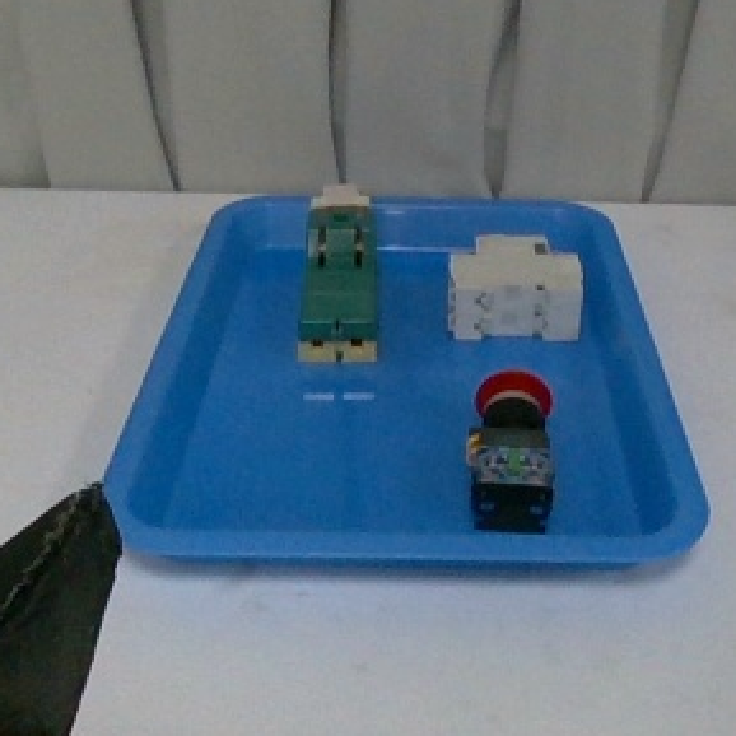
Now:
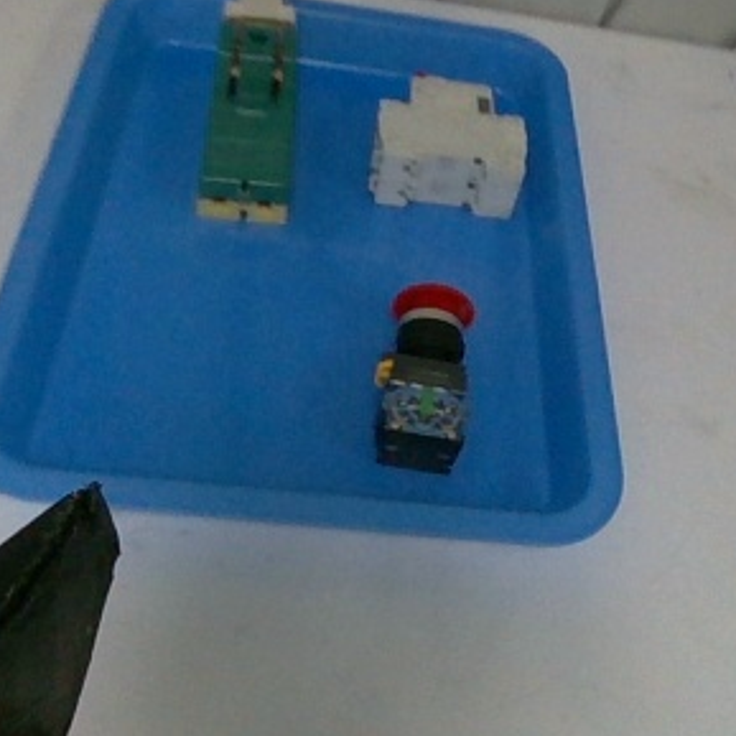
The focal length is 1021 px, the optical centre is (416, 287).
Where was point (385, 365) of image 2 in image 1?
[473, 439]
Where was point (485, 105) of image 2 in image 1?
[541, 248]
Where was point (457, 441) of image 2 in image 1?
[546, 490]
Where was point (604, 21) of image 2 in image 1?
[645, 197]
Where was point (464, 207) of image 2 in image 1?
[535, 335]
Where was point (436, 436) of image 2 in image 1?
[526, 485]
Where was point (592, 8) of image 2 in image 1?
[631, 185]
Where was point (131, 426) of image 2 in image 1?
[251, 518]
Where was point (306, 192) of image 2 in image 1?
[394, 338]
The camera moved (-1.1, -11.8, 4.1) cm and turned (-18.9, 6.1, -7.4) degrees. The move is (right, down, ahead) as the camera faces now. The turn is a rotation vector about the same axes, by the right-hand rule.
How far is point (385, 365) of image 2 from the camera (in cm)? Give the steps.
Match in image 1: (473, 439)
Lens distortion: small
Without the rotation = (473, 439) rotated by (18.9, -6.1, 7.4) degrees = (365, 99)
Shift in y = 99 − 365 = -266 px
Pixels from centre = 99 − 287 = -188 px
Depth = (focal length × move down − pixels from centre × move ahead) / shift = (1021 × (-11.8) − (-188) × 4.1) / (-266) = (-12047.8 − (-770.8)) / (-266) = -11277 / (-266) = 42.4 cm
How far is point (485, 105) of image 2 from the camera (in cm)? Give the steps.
Match in image 1: (541, 248)
Lens distortion: small
Without the rotation = (541, 248) rotated by (18.9, -6.1, 7.4) degrees = (463, -93)
Shift in y = -93 − 105 = -198 px
Pixels from centre = -93 − 287 = -380 px
Depth = (focal length × move down − pixels from centre × move ahead) / shift = (1021 × (-11.8) − (-380) × 4.1) / (-198) = (-12047.8 − (-1558)) / (-198) = -10489.8 / (-198) = 53.0 cm
